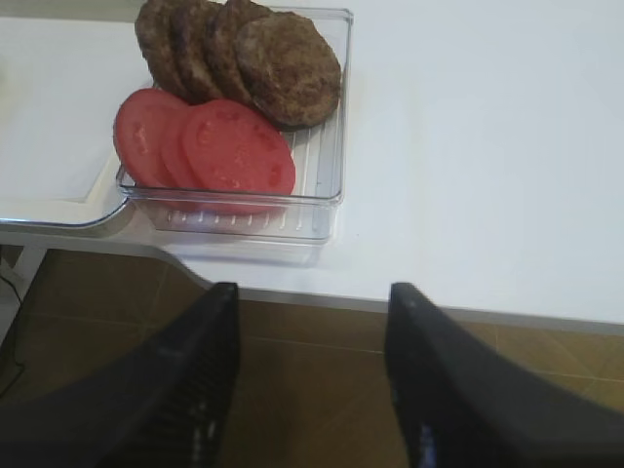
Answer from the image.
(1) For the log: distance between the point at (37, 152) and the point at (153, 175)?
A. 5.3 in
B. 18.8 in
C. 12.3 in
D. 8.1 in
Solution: A.
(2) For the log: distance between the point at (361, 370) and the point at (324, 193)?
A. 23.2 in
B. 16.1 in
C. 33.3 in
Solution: C.
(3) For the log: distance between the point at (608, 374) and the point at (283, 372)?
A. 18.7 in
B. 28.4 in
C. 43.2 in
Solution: B.
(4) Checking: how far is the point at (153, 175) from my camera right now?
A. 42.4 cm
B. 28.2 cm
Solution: B.
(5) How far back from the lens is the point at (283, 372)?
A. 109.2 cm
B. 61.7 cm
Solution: A.
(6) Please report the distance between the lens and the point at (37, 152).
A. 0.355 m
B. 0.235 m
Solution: A.
